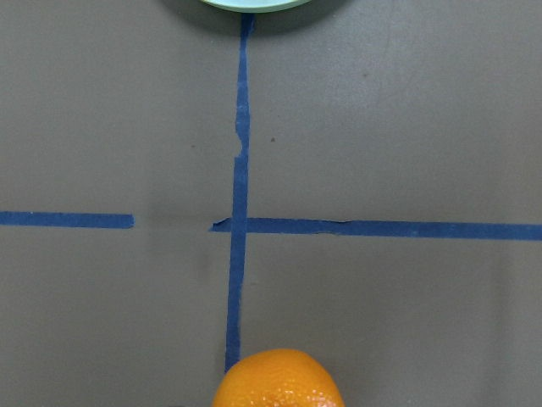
1. Could you estimate how far the point at (77, 225) is from the camera?
10.6 inches
2. What is the depth value of the point at (212, 309)?
10.1 inches
3. What's the depth to the point at (13, 64)?
11.3 inches
